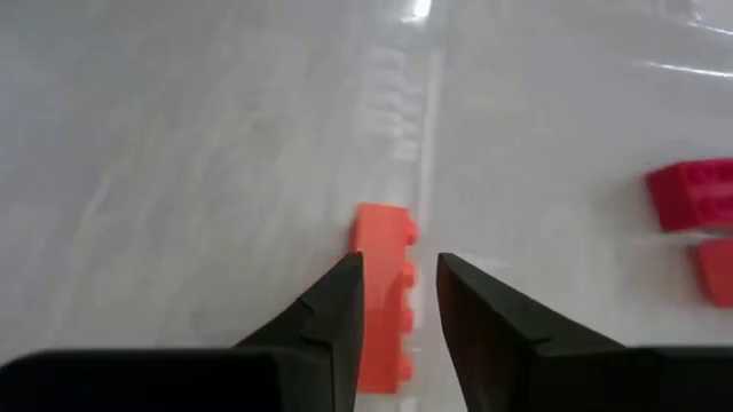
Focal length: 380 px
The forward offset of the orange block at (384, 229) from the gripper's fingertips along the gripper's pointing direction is 3 cm.
